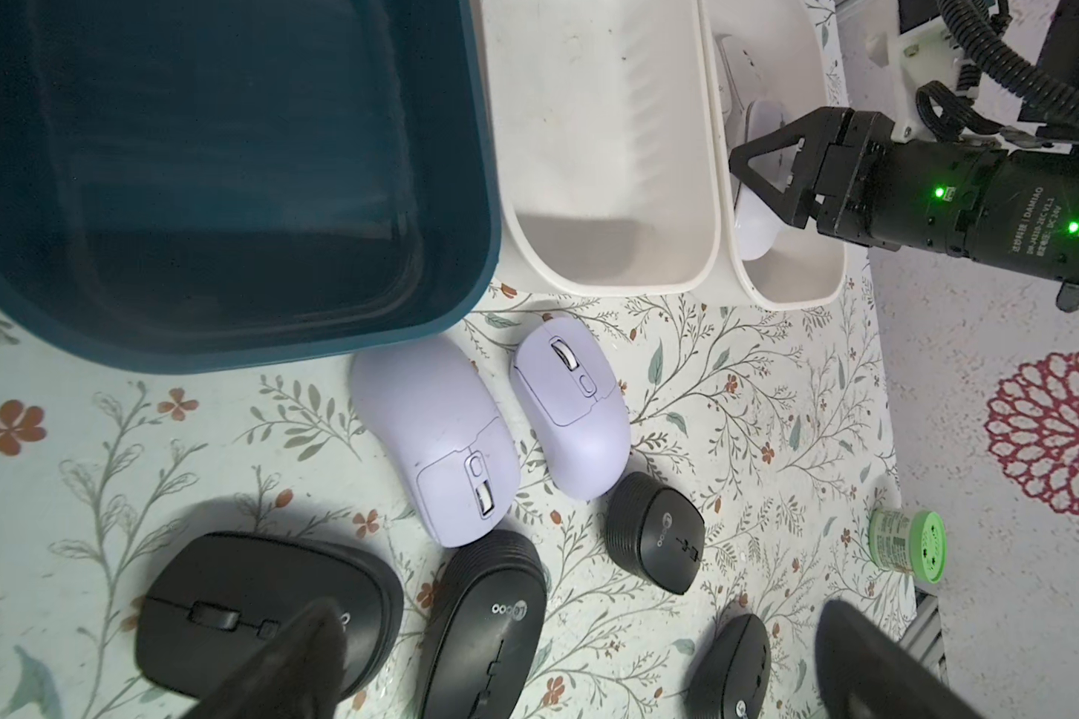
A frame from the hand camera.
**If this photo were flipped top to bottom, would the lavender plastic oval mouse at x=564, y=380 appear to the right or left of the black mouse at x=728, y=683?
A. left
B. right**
A

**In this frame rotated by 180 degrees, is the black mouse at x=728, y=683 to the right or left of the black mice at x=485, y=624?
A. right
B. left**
B

